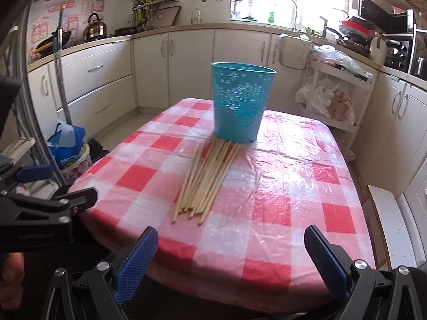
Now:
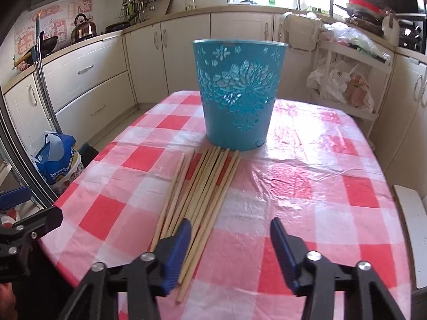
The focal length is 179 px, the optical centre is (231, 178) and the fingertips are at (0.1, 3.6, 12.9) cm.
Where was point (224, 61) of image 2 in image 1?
[234, 81]
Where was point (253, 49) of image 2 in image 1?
[253, 75]
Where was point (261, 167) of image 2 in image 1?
[253, 154]
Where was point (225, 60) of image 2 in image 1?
[235, 80]
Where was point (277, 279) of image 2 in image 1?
[264, 213]
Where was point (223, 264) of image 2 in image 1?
[228, 204]
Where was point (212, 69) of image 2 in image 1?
[225, 85]
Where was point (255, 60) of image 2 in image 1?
[253, 82]
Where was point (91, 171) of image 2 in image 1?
[123, 149]
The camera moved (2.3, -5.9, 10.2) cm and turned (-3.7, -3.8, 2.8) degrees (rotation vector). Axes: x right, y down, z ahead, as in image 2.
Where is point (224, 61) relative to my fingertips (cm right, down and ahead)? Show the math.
Match in image 1: (234, 81)
Lens distortion: too large to triangulate
Depth by eye: about 16.7 cm
Right of the camera: about -0.7 cm
Down from the camera: about -13.0 cm
From the fingertips = (right, down, depth) - fingertips = (-0.7, -13.0, 16.7) - (0.1, 3.6, 12.9) = (-0.8, -16.6, 3.8) cm
Would the fingertips close on that exact spot? no
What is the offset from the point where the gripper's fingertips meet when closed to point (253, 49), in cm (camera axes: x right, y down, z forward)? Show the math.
Match in image 1: (253, 75)
Lens distortion: too large to triangulate
Depth by eye: about 15.4 cm
Right of the camera: about 2.4 cm
Down from the camera: about -13.9 cm
From the fingertips = (right, down, depth) - fingertips = (2.4, -13.9, 15.4) - (0.1, 3.6, 12.9) = (2.3, -17.5, 2.5) cm
Would the fingertips close on that exact spot? no
